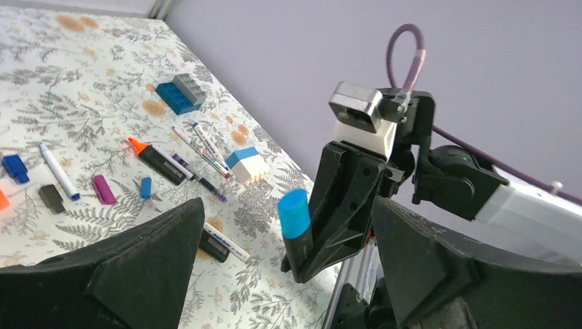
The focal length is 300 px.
(1) Measure the blue-and-white block near column 247, row 164 to the orange-capped highlighter near column 154, row 159, straight line.
A) 11.5 inches
B) 6.6 inches
Solution: B
(2) Is the blue-and-white block near column 247, row 164 small enough across to fit a 6 inches opening?
A) Yes
B) No
Solution: A
(3) Is the blue-and-white block near column 247, row 164 nearer the camera than the orange-capped highlighter near column 154, row 159, or is it the reverse?
A) the blue-and-white block
B) the orange-capped highlighter
Solution: B
